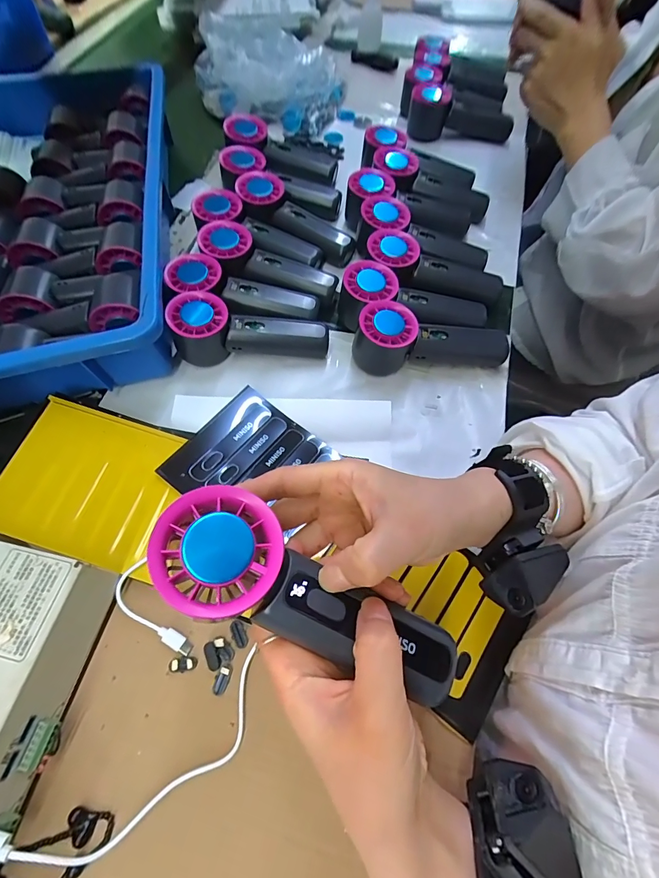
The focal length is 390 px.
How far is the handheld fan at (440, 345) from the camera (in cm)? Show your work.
Endpoints: (353, 339), (508, 339)
Real size: about 15.7 cm
Size in the image = 508 - 353 = 155 px
Depth = focal length * real size / size in the image = 390 * 15.7 / 155 = 39.5 cm
